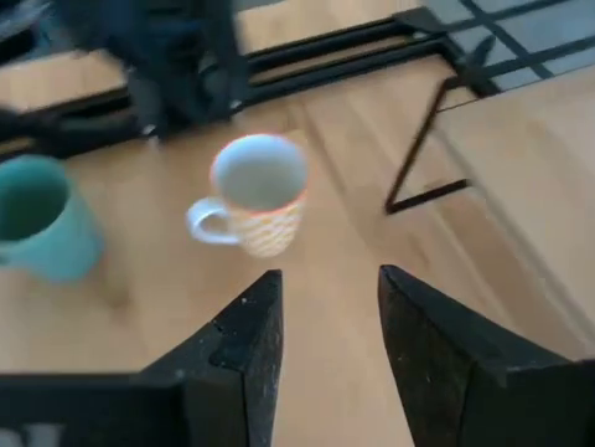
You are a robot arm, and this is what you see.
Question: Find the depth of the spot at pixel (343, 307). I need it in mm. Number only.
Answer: 391

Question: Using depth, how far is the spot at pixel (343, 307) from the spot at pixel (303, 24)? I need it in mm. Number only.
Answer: 427

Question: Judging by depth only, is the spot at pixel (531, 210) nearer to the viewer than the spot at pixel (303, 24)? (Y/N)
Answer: Y

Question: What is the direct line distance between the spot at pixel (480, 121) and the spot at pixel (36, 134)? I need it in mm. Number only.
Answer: 437

